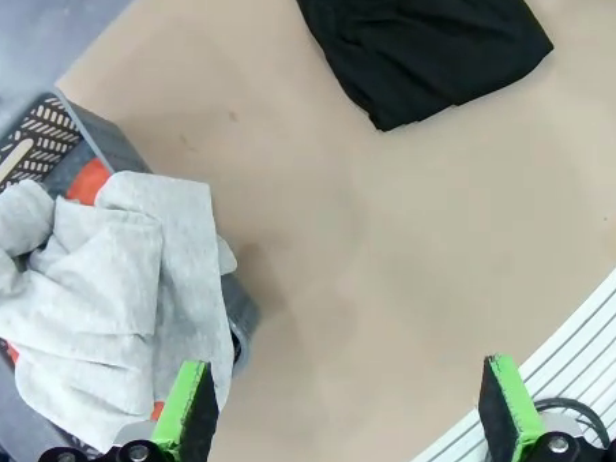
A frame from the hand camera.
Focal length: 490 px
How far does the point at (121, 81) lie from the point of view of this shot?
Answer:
The depth is 50.8 cm.
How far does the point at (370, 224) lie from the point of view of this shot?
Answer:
The depth is 49.6 cm.
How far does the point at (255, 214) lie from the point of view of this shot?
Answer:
The depth is 50.4 cm.
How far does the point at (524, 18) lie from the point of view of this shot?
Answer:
The depth is 44.6 cm.
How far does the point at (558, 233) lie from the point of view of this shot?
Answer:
The depth is 48.1 cm.
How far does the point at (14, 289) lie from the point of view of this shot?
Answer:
The depth is 36.1 cm.
